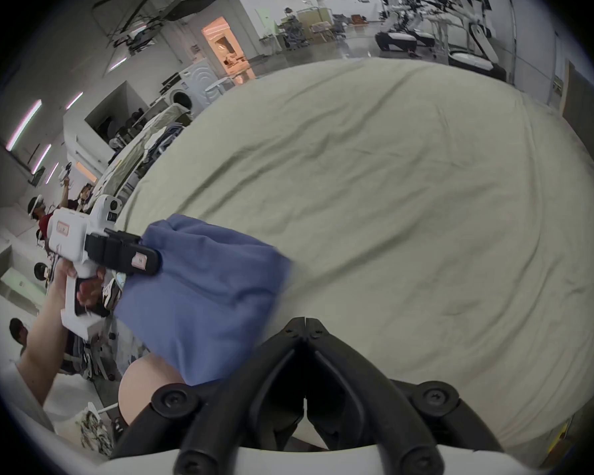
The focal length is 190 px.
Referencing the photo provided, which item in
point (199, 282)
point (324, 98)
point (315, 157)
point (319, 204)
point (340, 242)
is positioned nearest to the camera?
point (199, 282)

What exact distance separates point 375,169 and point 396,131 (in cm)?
11.0

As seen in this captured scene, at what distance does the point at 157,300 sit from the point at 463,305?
323 mm

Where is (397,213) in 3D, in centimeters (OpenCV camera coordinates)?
(11.7, -2.9, 20.0)

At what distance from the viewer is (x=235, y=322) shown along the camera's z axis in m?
0.15

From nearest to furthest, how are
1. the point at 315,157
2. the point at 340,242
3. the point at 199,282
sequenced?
the point at 199,282
the point at 340,242
the point at 315,157

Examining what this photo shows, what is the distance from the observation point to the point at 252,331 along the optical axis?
0.15m

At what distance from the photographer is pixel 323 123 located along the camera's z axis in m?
0.33

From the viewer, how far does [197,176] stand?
401mm

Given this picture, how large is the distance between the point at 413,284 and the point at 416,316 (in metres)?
0.03

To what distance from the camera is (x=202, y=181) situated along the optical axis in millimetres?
378

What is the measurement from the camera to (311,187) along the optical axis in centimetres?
26.0

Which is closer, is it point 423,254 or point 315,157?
point 423,254

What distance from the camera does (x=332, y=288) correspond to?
188 mm

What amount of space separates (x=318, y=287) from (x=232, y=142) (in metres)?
0.42

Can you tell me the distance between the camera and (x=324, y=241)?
0.709 ft

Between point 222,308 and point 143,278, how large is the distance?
0.442 feet

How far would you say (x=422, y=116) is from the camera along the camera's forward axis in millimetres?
268

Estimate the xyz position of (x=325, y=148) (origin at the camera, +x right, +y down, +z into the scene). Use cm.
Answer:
(4.7, -14.9, 29.3)

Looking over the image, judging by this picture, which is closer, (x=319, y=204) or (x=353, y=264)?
(x=353, y=264)

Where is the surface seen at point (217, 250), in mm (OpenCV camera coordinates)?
(-79, 13, 177)

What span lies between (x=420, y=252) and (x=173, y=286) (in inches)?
10.57

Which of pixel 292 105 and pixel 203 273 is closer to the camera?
pixel 203 273
